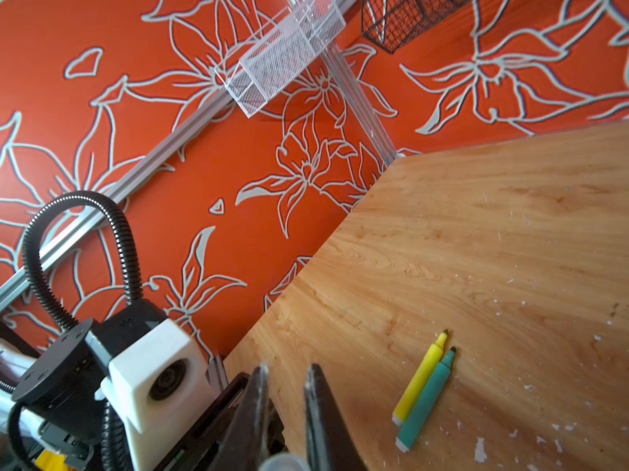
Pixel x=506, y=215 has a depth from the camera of 17.2 in.
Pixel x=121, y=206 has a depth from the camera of 20.7 in.
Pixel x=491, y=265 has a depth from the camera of 15.5 in.
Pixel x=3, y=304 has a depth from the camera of 17.1 in.
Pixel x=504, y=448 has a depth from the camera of 10.4 in.
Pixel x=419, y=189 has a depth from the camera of 24.8 in.
